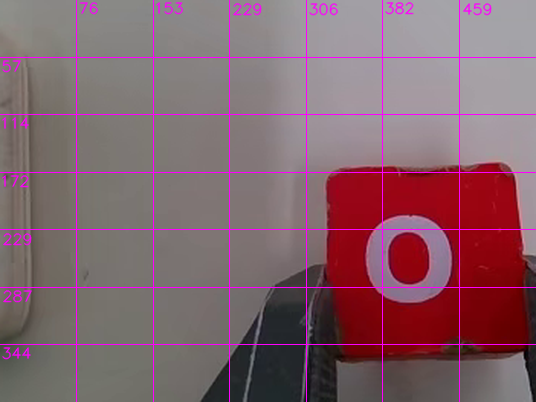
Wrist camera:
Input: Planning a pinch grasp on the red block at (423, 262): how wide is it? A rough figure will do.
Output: 31 mm
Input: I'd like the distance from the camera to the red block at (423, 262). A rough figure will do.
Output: 96 mm
